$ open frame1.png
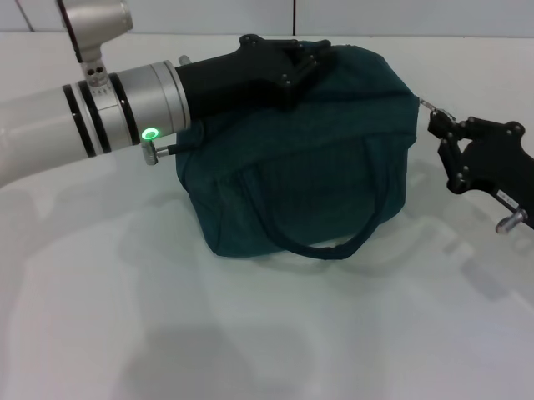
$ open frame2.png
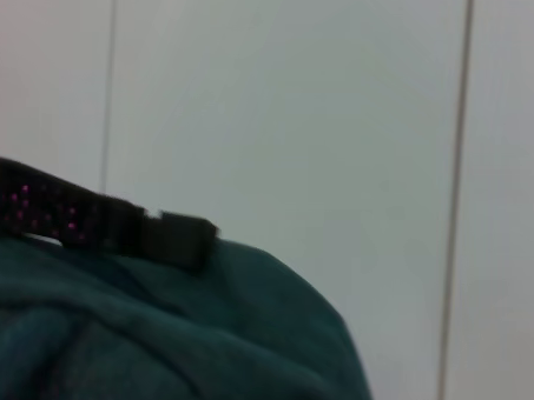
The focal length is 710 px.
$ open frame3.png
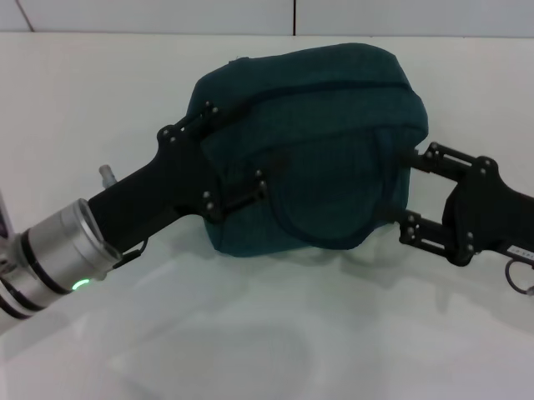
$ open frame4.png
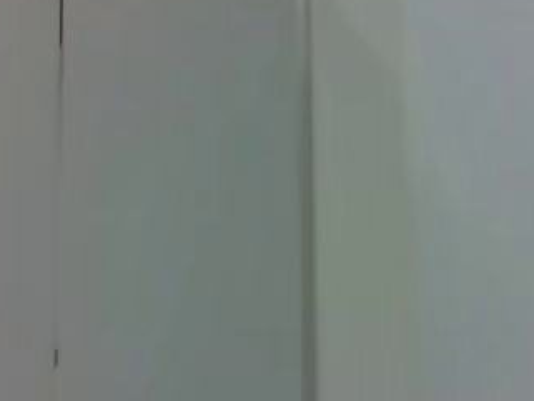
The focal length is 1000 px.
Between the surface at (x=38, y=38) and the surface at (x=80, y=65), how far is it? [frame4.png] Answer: About 6.6 cm
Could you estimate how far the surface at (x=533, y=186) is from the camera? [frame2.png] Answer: About 43.2 cm
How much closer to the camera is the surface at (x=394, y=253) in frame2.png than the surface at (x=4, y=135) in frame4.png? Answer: 93.1 cm
